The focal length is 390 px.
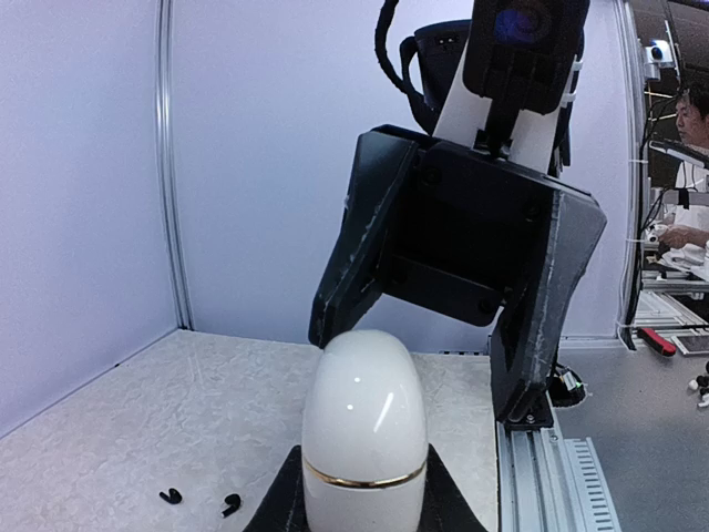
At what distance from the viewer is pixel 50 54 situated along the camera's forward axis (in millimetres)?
491

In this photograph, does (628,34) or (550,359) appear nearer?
(550,359)

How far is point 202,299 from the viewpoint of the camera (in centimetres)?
93.0

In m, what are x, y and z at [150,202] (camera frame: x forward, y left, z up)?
(0.822, 0.480, 0.151)

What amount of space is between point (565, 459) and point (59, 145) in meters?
0.94

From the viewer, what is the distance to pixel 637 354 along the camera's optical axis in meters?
0.60

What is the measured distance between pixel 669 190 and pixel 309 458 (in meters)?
0.82

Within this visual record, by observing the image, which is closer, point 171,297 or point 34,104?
point 34,104

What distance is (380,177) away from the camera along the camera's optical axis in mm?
118

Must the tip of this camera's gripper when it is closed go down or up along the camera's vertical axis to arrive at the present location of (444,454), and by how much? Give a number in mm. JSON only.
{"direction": "down", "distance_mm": 181}

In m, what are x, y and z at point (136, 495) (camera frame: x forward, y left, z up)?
(0.356, 0.257, -0.270)

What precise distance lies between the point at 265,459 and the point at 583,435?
1.362ft

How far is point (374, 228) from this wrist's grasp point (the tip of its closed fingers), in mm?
62

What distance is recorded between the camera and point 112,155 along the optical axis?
0.69m

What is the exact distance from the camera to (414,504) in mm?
61

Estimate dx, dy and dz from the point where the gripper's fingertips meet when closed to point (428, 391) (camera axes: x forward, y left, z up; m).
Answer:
(0.492, -0.113, -0.145)

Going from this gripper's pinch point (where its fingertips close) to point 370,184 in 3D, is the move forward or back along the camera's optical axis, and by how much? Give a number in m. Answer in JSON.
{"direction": "forward", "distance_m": 0.022}

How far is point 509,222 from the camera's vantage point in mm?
136

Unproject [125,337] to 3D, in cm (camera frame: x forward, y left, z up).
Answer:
(75.3, 50.6, -15.6)

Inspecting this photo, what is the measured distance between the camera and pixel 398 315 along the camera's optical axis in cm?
79.7

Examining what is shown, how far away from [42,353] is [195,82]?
0.67 metres

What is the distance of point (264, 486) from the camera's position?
39.4cm

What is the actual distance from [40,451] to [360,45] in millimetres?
893

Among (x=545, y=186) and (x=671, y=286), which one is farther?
(x=671, y=286)

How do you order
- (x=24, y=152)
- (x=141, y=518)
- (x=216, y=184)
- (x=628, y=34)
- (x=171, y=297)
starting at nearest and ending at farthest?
(x=141, y=518) → (x=24, y=152) → (x=628, y=34) → (x=216, y=184) → (x=171, y=297)

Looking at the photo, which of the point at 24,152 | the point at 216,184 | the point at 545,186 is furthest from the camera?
the point at 216,184

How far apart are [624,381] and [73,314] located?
3.269ft
